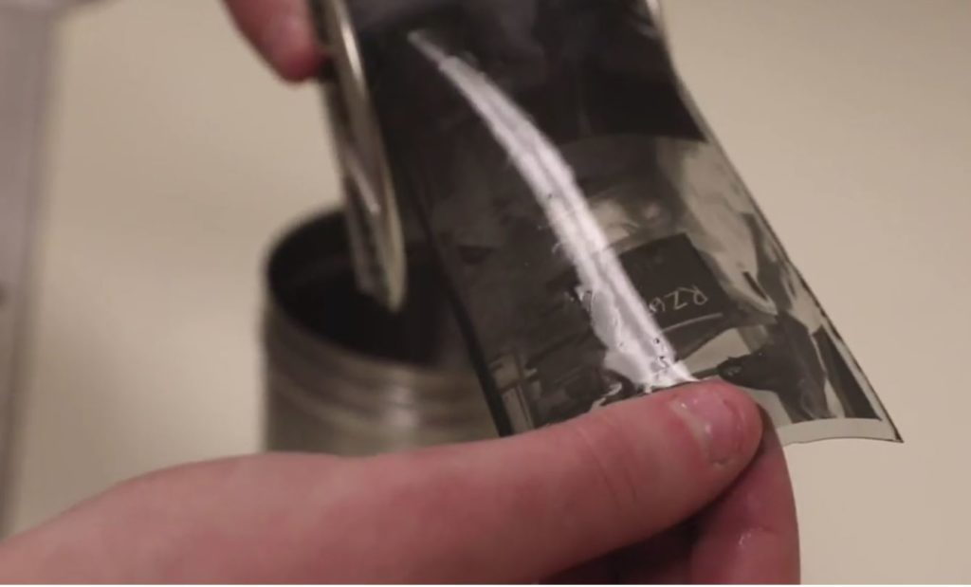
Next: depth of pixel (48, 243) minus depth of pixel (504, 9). by 5.6 inches
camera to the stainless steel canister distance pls It's roughly 13.7 inches from the lens.
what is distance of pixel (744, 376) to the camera Around 10.4 inches.
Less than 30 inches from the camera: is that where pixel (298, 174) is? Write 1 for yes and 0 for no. 1
